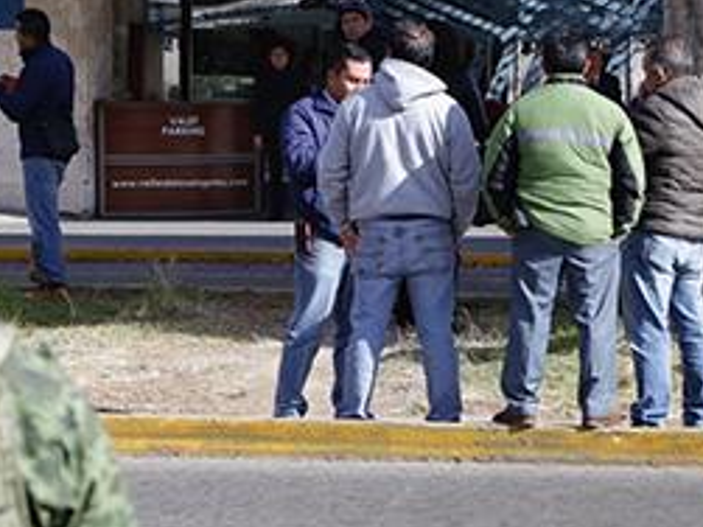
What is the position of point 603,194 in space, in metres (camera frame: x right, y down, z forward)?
(1.07, -0.29, 11.16)

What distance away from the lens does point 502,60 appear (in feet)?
88.8

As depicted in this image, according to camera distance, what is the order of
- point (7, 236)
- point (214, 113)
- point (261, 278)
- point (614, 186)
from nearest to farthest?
point (614, 186) → point (261, 278) → point (7, 236) → point (214, 113)

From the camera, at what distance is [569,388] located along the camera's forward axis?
1316 centimetres

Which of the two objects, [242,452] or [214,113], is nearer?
[242,452]

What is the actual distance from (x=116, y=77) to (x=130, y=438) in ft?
48.8

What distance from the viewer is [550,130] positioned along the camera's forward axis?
36.4 ft

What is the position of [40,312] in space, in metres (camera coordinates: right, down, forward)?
(-1.87, 0.29, 15.80)

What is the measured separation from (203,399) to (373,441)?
1.82 m

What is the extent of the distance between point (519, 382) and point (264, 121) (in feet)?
44.6

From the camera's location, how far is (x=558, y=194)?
11084mm

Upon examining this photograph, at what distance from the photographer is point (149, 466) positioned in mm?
11315

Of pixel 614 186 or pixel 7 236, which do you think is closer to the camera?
pixel 614 186

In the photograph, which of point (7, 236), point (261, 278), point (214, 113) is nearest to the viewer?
point (261, 278)

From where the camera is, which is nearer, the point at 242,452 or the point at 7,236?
the point at 242,452

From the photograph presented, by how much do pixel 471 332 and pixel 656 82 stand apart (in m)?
3.60

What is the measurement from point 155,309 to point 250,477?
499 centimetres

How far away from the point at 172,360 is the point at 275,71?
1003 cm

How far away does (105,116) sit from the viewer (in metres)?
25.7

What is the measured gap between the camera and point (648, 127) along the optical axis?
11673mm

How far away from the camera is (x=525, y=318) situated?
447 inches

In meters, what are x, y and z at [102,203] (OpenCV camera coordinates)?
(-2.45, -0.59, 25.83)

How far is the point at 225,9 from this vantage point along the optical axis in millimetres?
27740
